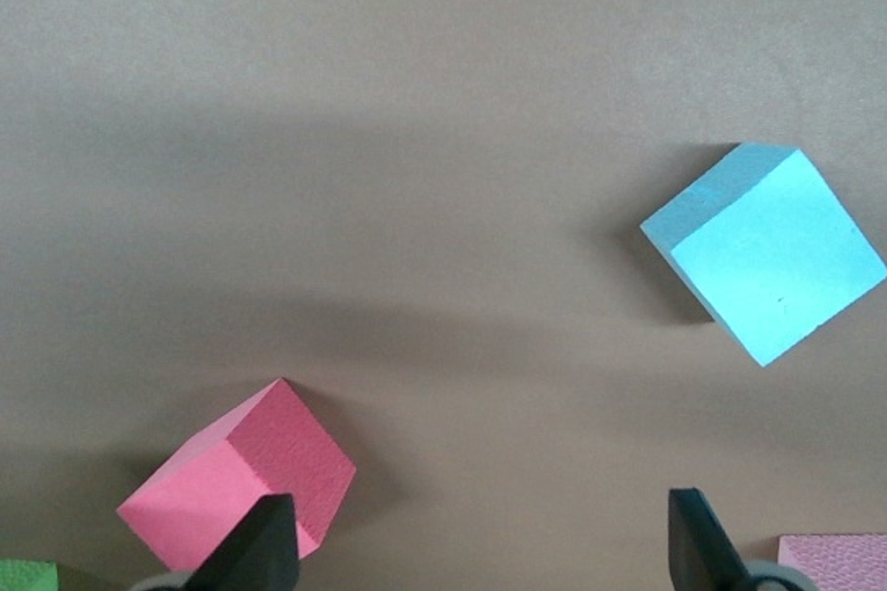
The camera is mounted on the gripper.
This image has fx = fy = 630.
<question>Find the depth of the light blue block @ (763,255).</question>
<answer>About 9 in from the camera.</answer>
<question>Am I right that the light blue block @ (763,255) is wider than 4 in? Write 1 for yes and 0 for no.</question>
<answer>0</answer>
